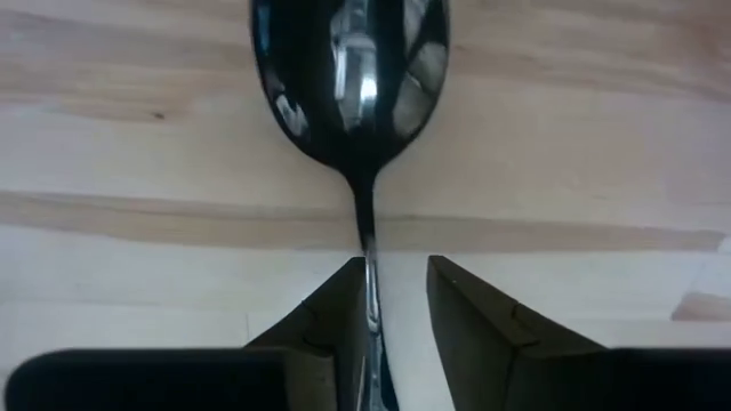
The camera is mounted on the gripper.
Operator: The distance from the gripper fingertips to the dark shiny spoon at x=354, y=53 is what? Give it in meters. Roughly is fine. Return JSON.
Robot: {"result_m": 0.06}
